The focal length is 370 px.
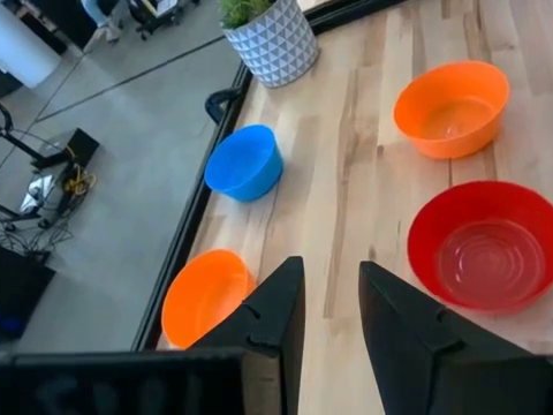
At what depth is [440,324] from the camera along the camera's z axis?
0.217ft

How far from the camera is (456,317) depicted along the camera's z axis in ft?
0.228

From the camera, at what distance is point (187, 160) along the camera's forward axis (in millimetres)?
2527

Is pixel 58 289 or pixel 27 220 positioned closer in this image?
pixel 58 289

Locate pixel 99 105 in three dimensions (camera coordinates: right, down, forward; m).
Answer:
(-1.884, -1.090, 4.105)

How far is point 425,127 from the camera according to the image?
1.457 feet

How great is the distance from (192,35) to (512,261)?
4.093m

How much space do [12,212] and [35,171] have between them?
488 mm

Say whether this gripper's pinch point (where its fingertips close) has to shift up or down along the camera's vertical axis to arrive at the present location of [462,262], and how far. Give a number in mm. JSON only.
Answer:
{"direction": "down", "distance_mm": 30}

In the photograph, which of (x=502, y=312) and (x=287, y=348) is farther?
(x=502, y=312)

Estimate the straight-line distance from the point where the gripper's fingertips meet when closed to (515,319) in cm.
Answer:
26.1

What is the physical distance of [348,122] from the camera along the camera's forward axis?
0.527 meters

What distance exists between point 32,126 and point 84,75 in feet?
2.964

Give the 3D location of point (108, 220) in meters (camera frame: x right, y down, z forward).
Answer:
(-1.136, 0.091, 2.607)

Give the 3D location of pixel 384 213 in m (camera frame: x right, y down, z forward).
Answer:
(0.121, 0.007, 0.410)

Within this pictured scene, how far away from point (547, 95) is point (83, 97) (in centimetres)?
500.0

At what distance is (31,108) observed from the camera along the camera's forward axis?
523.6cm

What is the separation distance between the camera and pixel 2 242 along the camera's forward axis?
2.903 metres

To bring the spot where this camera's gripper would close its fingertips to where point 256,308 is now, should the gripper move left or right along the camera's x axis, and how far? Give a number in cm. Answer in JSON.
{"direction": "left", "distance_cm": 2.1}

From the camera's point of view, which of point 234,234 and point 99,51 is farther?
point 99,51

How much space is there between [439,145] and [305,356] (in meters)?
0.257

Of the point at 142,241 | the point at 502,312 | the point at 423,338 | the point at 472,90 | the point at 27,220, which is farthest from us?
the point at 27,220

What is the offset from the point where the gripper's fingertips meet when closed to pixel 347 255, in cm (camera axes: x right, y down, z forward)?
(6.1, 3.3, 29.8)

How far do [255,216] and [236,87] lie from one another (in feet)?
1.037

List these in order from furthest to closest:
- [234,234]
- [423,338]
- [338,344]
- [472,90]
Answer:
[234,234] → [472,90] → [338,344] → [423,338]

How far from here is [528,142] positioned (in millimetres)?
364

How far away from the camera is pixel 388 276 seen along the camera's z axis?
0.092 metres
